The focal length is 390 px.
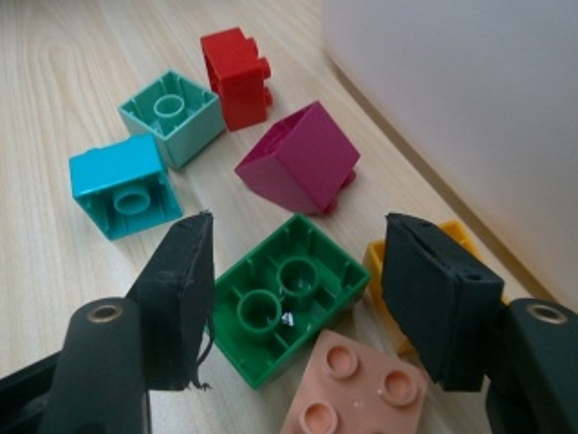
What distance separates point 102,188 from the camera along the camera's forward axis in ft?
0.426

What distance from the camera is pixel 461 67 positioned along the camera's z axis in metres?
0.119

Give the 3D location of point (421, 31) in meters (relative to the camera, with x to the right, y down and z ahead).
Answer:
(0.042, -0.060, 0.128)

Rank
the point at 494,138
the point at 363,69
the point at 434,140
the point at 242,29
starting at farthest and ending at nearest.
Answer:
the point at 242,29, the point at 363,69, the point at 434,140, the point at 494,138

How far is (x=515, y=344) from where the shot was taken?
0.209 feet

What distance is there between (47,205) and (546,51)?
0.592ft

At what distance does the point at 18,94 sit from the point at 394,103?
19.3cm

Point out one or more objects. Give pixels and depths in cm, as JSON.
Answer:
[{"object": "bin wall", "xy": [497, 109], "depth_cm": 11.4}]

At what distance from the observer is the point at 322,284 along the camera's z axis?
123 mm

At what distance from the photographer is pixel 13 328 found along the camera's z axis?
135mm

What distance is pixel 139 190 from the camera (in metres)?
0.140

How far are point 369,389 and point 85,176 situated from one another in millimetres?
113

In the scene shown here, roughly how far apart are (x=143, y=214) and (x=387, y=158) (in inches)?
4.17

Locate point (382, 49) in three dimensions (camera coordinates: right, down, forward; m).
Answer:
(0.035, -0.064, 0.152)

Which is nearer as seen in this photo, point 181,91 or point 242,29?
point 181,91

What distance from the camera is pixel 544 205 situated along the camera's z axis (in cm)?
11.5

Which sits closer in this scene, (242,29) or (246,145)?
(246,145)

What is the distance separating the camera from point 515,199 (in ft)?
0.406
